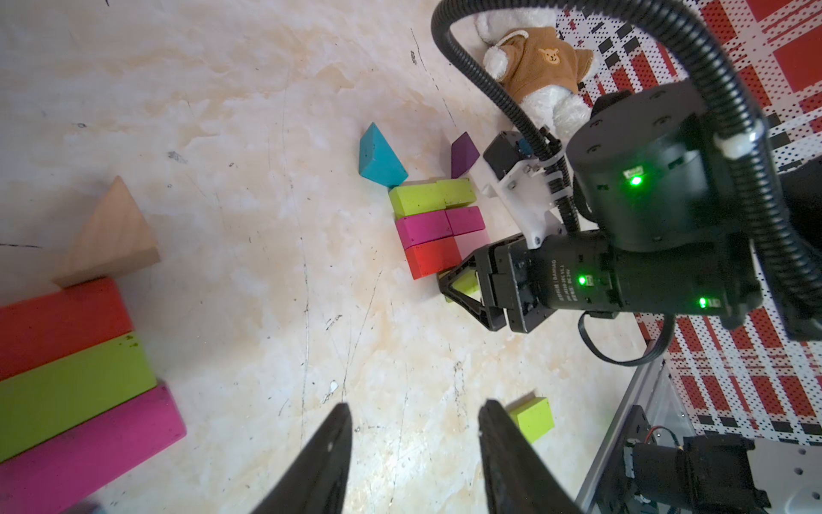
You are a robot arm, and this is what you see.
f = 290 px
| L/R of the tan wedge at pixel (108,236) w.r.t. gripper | left |
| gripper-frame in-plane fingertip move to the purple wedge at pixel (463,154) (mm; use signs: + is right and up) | (59, 29) |
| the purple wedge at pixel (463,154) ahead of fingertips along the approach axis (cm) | 31.3 |
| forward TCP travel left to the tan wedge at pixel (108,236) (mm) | 71 |
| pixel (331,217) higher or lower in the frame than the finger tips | higher |
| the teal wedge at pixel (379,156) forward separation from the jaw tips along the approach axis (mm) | 213 |
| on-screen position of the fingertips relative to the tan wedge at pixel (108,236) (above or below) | below |
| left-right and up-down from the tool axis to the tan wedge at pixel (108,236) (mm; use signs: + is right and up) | (-154, 30) |
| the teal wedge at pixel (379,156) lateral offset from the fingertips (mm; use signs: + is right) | -34 |
